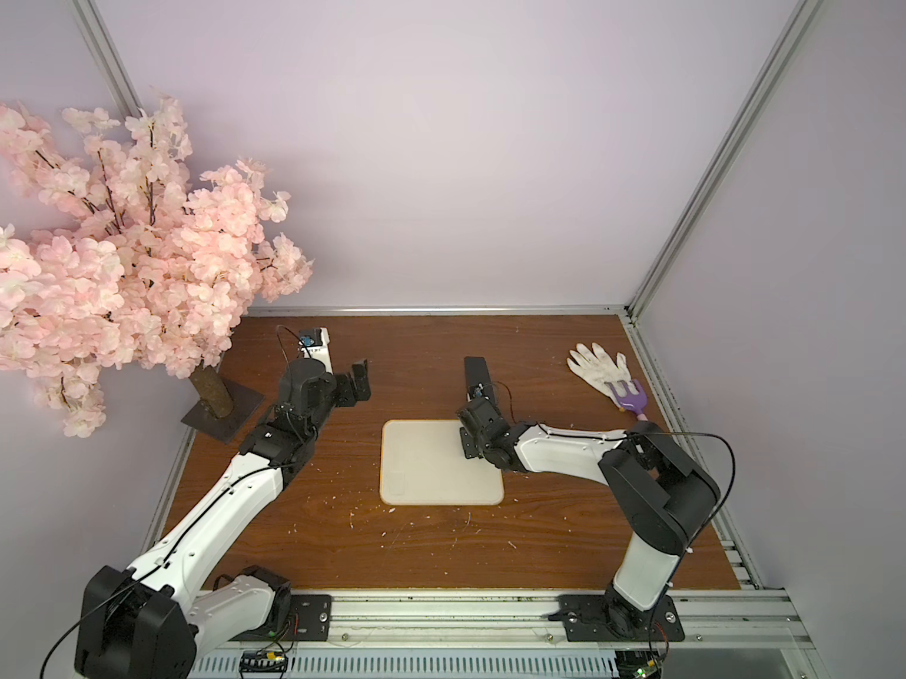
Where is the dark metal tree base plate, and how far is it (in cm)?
(200, 418), 102.4 cm
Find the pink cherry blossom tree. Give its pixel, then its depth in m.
(193, 251), 0.652 m
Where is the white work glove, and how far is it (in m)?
(591, 366), 1.103 m
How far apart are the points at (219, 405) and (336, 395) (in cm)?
41.5
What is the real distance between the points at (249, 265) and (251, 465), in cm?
30.8
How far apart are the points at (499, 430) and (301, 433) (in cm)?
34.8
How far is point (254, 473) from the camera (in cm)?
53.0
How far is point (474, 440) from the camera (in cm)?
85.7
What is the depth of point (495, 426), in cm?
75.2
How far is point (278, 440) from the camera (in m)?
0.58
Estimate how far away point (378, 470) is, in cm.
92.8
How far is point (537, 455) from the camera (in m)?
0.64
